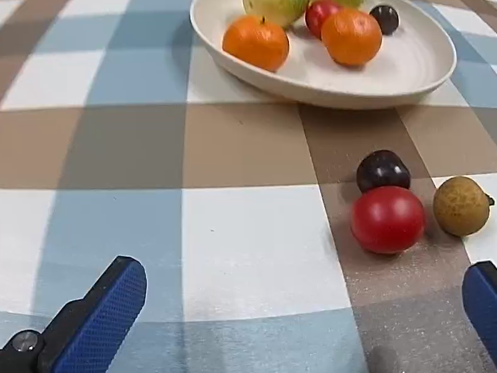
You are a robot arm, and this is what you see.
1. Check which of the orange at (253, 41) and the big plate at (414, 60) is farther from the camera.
The big plate lies farther out.
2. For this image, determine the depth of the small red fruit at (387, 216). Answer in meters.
Depth: 0.175 meters.
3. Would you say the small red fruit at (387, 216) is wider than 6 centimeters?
no
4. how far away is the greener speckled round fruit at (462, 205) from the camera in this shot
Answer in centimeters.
19.1 centimeters from the camera.
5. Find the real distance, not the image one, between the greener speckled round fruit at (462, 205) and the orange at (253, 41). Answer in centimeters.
approx 17.0 centimeters
